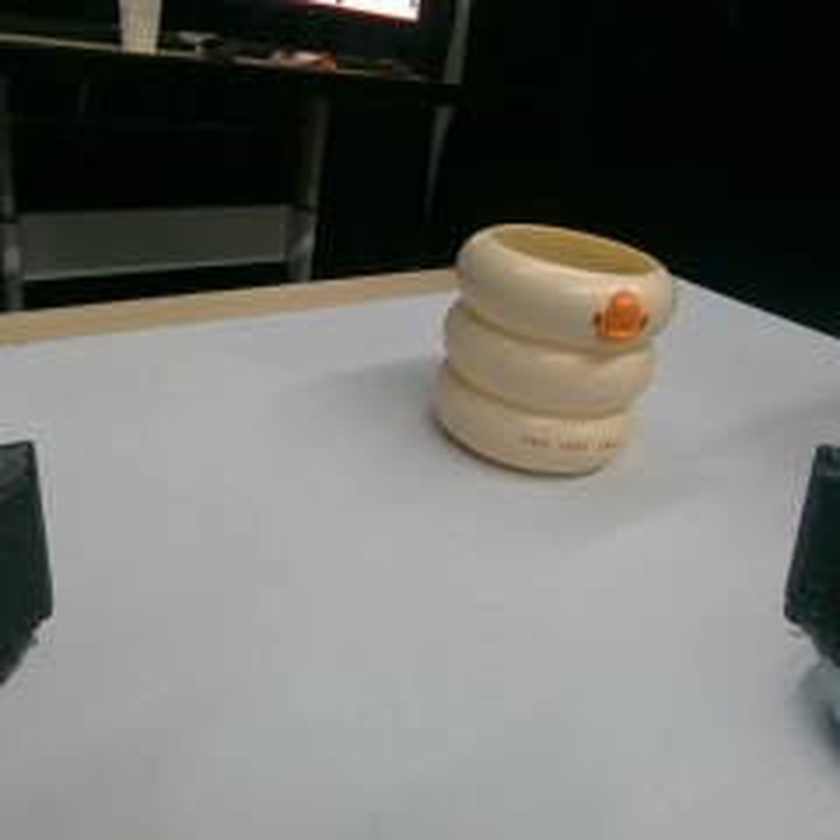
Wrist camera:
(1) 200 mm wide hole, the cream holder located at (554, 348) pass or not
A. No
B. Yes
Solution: B
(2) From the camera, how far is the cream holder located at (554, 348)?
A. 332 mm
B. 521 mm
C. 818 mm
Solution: A
